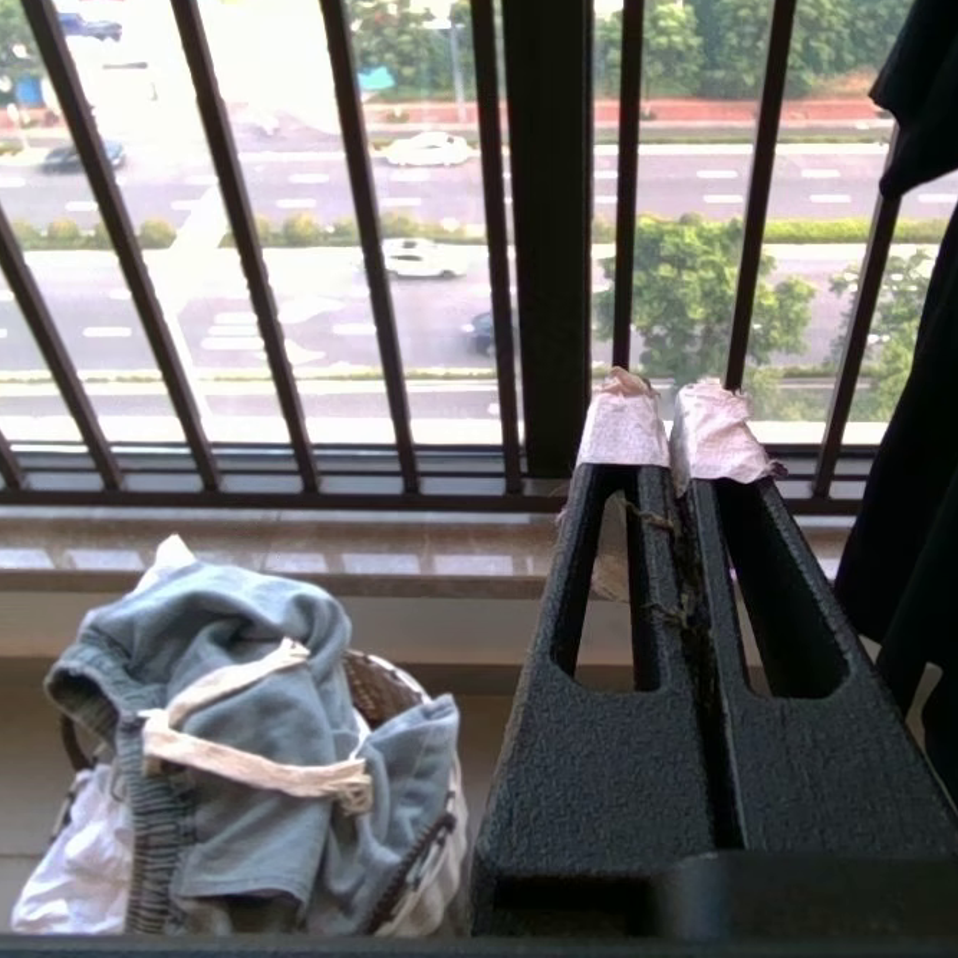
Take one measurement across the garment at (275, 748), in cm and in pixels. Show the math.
Real size ≈ 29.4 cm
Edge pixels: (114, 747), (455, 751)
Size in the image = sqrt((455 - 114)^2 + (751 - 747)^2) = 341 px
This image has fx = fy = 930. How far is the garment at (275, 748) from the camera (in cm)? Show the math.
Depth = focal length * real size / size in the image = 930 * 29.4 / 341 = 80.2 cm
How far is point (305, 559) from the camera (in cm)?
117.8
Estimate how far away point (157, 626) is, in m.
0.861
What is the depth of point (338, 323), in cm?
105.1
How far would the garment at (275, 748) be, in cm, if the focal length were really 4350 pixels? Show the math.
Depth = focal length * real size / size in the image = 4350 * 29.4 / 341 = 375.0 cm
